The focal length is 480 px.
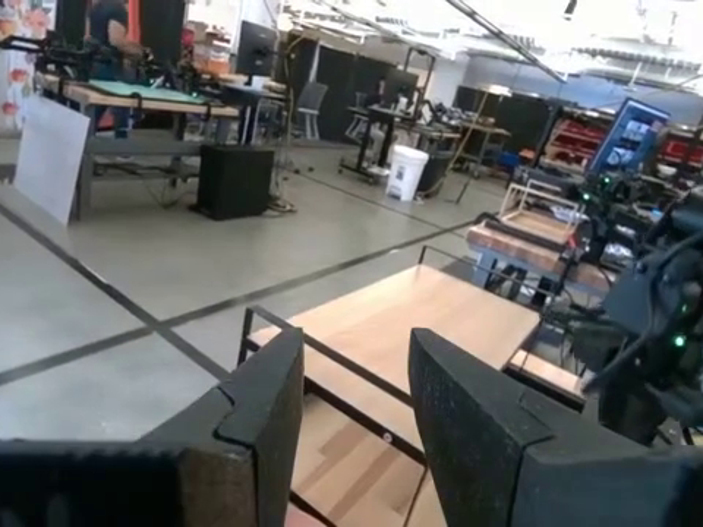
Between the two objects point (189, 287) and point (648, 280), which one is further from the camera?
point (189, 287)

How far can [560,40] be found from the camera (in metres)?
4.981

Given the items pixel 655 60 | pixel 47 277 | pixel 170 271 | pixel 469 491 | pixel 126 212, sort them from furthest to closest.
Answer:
1. pixel 655 60
2. pixel 126 212
3. pixel 170 271
4. pixel 47 277
5. pixel 469 491

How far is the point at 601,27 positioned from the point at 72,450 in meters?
5.879

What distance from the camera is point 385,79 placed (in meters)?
5.521

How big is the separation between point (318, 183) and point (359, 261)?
223.5 cm

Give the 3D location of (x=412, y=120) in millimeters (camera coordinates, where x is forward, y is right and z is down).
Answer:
(5418, 673, -1610)

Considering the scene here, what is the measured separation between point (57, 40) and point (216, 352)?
109.16 inches

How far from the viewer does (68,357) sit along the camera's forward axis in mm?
1854

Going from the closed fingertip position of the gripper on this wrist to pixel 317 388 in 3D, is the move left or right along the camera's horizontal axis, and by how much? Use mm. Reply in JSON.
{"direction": "left", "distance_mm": 33}

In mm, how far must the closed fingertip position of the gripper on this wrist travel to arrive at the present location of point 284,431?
37

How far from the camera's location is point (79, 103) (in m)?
2.998

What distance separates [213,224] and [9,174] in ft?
5.578

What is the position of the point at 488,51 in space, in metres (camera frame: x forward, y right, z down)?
(5.299, 1.488, -2.317)

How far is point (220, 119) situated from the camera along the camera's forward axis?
406.0 centimetres

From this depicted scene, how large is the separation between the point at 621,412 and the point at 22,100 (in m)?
5.330

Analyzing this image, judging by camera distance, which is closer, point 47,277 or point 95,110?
point 47,277

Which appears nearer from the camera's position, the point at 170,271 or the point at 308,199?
the point at 170,271

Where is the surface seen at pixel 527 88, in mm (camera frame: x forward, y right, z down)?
(5312, 1915, -1911)

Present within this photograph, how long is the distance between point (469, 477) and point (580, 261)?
182.9 centimetres

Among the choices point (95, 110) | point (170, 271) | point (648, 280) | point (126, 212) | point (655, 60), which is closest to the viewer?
point (648, 280)

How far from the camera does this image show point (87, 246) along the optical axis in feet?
9.265

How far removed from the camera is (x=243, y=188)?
3978 mm

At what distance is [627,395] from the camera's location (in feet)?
1.695

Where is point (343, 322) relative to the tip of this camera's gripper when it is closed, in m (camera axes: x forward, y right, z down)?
(0.411, -0.012, 0.045)

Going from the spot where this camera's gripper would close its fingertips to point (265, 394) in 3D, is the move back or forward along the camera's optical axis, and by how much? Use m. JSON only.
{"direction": "back", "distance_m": 0.038}

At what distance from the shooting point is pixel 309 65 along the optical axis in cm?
533.5
